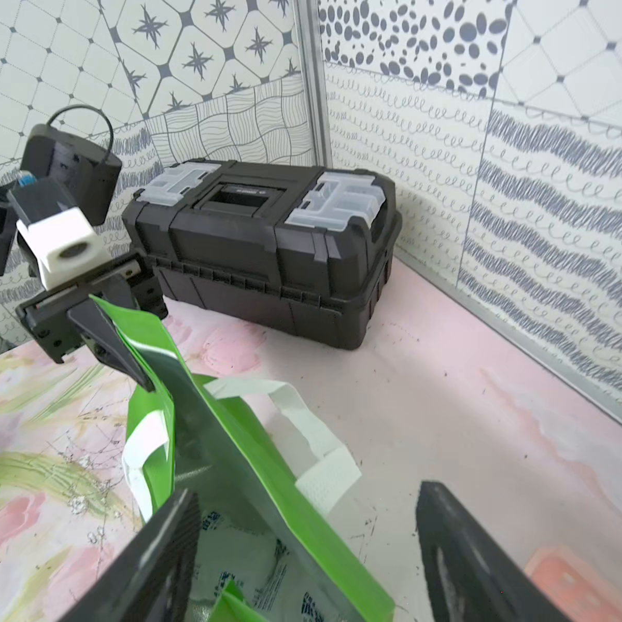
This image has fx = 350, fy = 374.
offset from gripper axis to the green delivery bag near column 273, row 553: left: 1 in and down: 11 in
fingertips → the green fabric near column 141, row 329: 7 in
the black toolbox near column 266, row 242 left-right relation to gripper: left
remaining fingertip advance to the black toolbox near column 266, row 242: 14 in
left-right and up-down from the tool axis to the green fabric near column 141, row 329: left: 4 in and down: 1 in
